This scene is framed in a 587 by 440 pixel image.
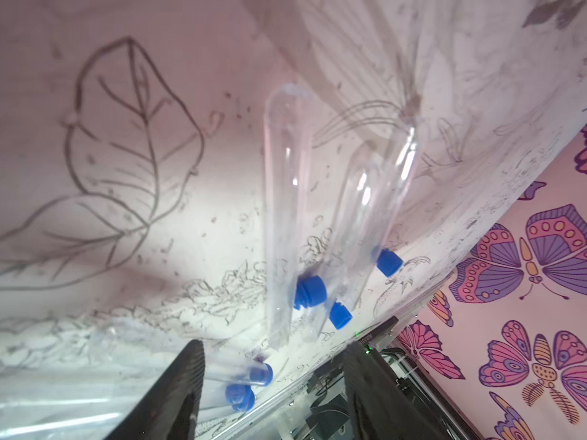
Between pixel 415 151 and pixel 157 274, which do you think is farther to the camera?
pixel 415 151

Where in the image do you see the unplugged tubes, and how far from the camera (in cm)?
(285, 213), 10.1 cm

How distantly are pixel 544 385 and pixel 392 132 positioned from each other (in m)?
0.665

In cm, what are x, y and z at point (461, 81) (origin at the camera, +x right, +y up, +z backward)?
(7.6, 5.9, -11.7)

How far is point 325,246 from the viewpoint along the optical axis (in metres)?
0.138

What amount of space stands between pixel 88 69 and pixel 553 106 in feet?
1.065

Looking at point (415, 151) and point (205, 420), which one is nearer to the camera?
point (415, 151)

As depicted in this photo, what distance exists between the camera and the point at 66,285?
2.54 inches

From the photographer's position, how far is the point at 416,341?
708 mm

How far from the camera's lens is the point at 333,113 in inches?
3.28

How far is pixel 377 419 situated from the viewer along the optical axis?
82 millimetres

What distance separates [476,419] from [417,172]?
29.45 inches

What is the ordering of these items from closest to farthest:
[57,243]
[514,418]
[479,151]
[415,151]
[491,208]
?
[57,243] < [415,151] < [479,151] < [491,208] < [514,418]

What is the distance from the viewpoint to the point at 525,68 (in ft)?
0.485

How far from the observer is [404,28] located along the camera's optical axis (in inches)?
3.11

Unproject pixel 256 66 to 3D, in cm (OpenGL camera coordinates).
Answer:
(-0.9, 3.5, -6.0)

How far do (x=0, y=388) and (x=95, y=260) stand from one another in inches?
2.14

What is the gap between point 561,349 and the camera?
1.550 feet
